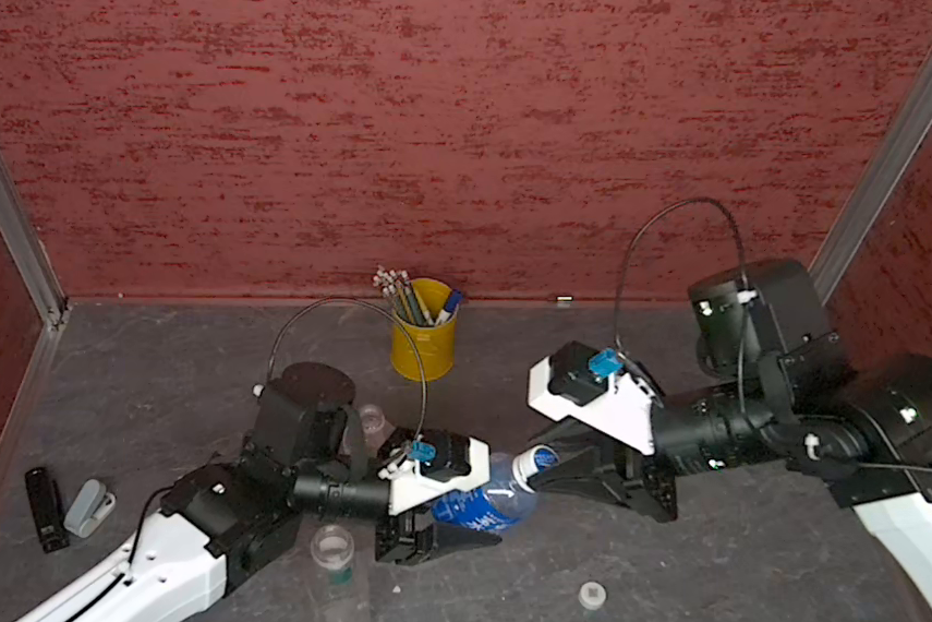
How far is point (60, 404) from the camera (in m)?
1.127
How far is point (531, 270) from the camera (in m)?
1.223
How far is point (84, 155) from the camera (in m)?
1.061
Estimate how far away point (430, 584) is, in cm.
94.4
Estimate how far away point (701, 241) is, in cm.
117.5
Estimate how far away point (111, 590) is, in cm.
49.2
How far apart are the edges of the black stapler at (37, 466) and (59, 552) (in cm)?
11.2
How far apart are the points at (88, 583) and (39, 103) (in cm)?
75.2
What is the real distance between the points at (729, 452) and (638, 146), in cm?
65.1
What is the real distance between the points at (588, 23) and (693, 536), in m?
0.632
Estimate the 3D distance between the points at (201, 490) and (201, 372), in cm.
60.7
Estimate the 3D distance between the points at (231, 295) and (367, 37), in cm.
48.3
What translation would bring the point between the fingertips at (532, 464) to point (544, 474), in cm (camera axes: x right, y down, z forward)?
0.4, 0.4, -2.9
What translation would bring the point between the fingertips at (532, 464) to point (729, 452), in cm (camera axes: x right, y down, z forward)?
11.2, -1.9, -10.0
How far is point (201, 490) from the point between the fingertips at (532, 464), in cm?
25.3
